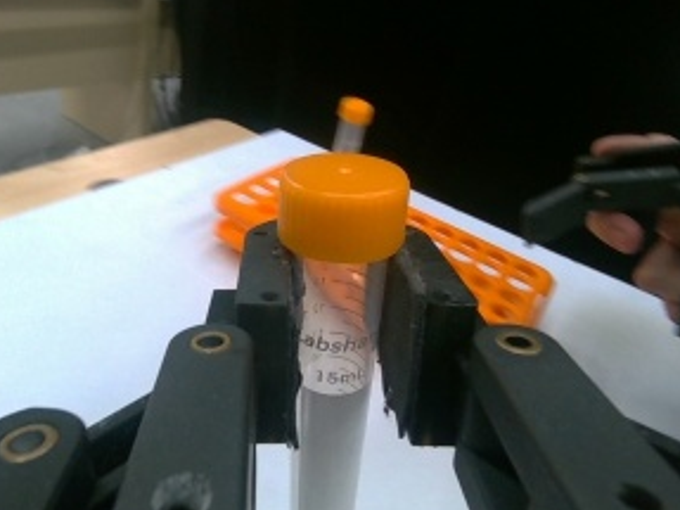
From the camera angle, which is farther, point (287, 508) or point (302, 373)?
point (287, 508)

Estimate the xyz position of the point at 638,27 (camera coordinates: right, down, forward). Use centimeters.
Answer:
(48.9, -37.7, 91.0)

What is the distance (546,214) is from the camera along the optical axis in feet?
0.95

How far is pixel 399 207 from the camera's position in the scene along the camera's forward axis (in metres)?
0.09

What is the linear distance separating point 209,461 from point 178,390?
1.3 cm

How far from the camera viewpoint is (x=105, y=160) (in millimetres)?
539

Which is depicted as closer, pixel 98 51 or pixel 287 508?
pixel 287 508

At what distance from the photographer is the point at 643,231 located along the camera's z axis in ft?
1.00

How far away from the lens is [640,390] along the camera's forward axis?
15.55 inches

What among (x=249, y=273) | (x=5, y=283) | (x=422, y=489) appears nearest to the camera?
(x=249, y=273)

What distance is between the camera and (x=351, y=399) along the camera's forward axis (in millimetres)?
107

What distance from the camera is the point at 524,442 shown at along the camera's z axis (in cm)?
6.0

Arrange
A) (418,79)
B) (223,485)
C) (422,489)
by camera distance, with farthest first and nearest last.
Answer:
(418,79)
(422,489)
(223,485)

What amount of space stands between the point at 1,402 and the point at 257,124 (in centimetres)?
136.4

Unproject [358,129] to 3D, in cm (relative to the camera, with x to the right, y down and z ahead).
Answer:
(1.3, -9.4, 39.1)

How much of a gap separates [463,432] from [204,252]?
35.2cm

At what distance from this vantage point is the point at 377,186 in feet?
0.29

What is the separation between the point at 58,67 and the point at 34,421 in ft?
5.87

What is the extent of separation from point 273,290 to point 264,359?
0.036 feet

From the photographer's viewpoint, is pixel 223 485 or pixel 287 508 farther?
pixel 287 508

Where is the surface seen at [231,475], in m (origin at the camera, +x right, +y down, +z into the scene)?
(-0.011, 0.022, 0.050)

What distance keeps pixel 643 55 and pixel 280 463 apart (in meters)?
0.95

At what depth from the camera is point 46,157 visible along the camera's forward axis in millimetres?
1785
